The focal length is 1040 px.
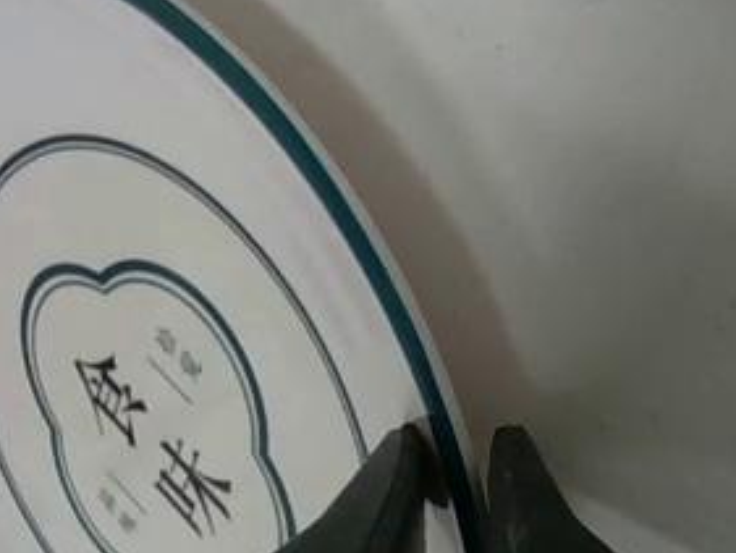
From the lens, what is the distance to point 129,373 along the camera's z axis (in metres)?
0.205

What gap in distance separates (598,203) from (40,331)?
132mm

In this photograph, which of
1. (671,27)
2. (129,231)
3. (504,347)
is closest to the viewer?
(671,27)

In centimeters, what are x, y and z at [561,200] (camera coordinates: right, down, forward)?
(2.5, -1.0, 13.4)

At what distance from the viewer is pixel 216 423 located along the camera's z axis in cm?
19.2

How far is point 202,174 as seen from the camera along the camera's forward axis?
17.2 centimetres

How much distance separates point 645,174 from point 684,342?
0.022 meters

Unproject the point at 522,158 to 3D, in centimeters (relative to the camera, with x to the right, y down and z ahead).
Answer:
(2.0, -1.5, 13.6)

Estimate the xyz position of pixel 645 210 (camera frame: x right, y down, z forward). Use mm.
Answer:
(35, -8, 126)

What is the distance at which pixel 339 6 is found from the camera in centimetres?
14.8

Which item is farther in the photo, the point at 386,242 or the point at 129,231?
the point at 129,231

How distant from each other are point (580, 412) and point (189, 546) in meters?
0.101

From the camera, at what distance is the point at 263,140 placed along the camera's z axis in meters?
0.162

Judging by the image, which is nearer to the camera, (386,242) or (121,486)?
(386,242)

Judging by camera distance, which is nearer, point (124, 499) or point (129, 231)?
point (129, 231)

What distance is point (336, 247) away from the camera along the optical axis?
6.26 inches

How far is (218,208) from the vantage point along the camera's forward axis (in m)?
0.173

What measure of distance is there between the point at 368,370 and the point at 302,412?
0.061 feet

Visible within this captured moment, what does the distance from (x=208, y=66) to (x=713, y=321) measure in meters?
0.087

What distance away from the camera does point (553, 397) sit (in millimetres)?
144

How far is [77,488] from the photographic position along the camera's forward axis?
0.231 metres

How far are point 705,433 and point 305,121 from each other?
0.243ft

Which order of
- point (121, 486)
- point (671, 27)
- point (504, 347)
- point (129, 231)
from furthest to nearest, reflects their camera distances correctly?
point (121, 486), point (129, 231), point (504, 347), point (671, 27)
